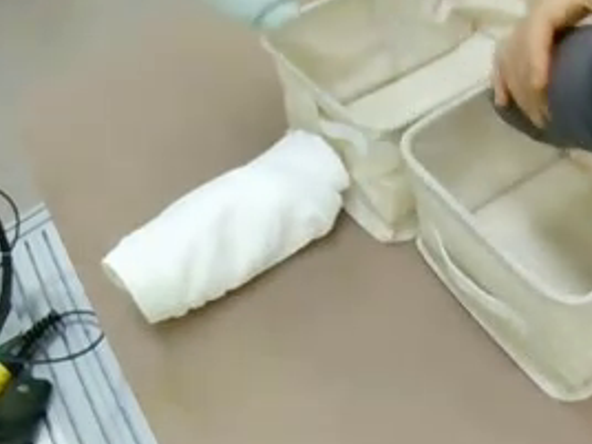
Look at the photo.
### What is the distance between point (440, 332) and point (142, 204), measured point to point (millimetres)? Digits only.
373

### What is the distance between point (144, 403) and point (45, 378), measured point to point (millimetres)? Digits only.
296

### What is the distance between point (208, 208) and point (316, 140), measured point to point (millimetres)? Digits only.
124

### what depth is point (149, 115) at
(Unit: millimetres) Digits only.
974

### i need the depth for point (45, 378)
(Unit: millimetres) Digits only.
932

